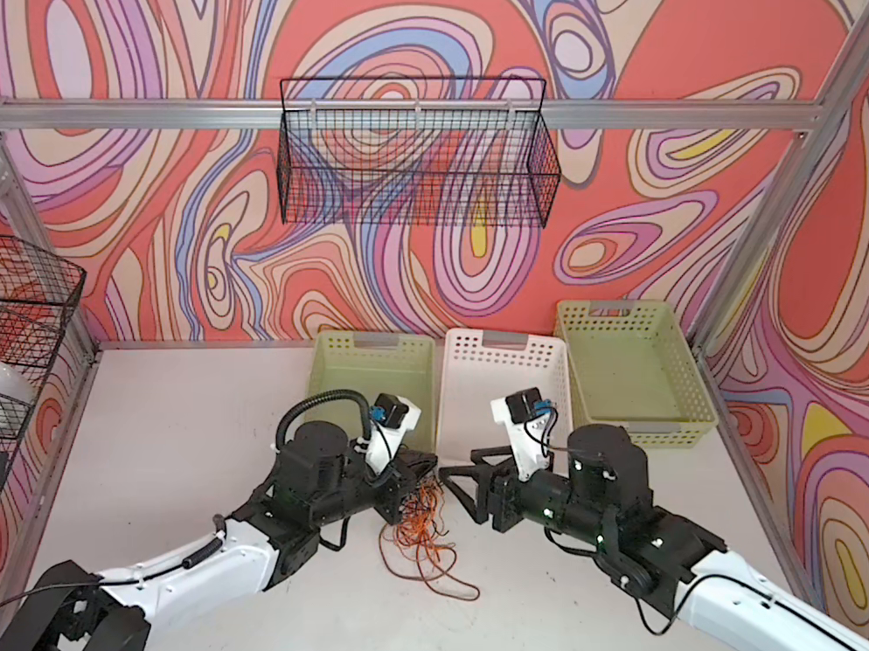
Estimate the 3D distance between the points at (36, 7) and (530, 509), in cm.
88.1
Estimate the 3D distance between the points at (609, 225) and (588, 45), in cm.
30.9
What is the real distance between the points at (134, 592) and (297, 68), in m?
0.756
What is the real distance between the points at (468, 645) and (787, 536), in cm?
57.2
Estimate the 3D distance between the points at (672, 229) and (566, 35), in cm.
40.2
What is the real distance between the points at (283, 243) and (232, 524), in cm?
63.7
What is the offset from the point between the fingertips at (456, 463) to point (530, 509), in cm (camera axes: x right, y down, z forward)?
6.4, 3.9, -9.4
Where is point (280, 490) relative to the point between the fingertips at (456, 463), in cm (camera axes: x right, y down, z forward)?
-19.9, 2.0, -9.6
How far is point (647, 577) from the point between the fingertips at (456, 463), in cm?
25.9
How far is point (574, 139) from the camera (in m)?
0.997
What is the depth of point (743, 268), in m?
1.132
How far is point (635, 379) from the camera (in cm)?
120.3
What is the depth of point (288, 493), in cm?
66.7
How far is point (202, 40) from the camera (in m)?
0.873
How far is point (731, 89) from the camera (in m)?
0.937
